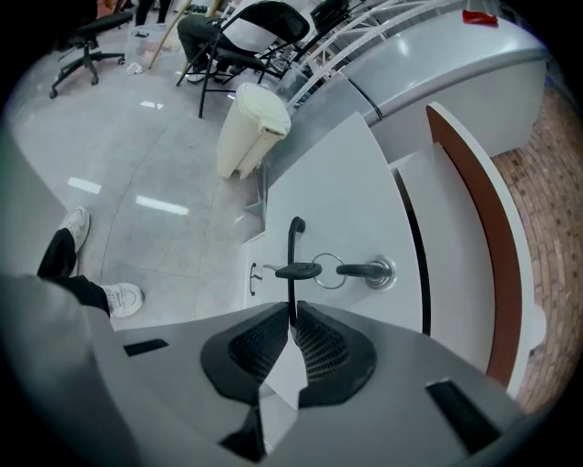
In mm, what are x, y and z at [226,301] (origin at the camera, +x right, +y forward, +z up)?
(-287, 534, -292)

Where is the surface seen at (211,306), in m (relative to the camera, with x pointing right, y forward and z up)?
(-0.339, 0.494, -0.305)

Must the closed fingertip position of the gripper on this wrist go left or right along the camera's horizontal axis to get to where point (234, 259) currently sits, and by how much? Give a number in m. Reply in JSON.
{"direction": "left", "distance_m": 0.258}

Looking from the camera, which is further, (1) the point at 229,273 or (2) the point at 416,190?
(1) the point at 229,273

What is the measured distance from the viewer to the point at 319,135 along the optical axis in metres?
0.458

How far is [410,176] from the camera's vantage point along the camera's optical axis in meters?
0.151

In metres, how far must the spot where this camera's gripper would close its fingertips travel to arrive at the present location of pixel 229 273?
0.555

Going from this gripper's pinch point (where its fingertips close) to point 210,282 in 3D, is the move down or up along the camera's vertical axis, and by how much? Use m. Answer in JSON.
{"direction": "down", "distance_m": 0.150}

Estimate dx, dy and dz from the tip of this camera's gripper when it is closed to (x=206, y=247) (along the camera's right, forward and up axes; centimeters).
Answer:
(-36.7, 43.6, -0.4)

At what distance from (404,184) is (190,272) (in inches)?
27.57

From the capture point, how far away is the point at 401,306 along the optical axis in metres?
0.124

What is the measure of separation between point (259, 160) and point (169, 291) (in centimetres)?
69.9

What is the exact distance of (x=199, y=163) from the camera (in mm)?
591

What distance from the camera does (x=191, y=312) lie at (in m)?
0.441

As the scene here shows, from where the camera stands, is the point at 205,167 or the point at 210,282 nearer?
the point at 210,282

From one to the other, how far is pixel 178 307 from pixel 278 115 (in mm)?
840

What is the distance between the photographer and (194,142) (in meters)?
0.591

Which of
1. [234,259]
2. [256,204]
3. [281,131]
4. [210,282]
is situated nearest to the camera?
[281,131]

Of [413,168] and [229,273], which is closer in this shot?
[413,168]

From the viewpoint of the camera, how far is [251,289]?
495mm

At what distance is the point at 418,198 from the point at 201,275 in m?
0.691

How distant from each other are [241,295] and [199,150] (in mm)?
784

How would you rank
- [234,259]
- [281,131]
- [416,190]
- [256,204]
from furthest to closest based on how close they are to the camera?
[256,204]
[234,259]
[281,131]
[416,190]

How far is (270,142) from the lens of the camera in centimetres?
49.3

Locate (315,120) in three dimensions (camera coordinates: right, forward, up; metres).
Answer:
(0.103, 0.499, 0.499)

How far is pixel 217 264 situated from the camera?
1.816ft

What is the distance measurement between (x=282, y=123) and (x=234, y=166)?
0.315m
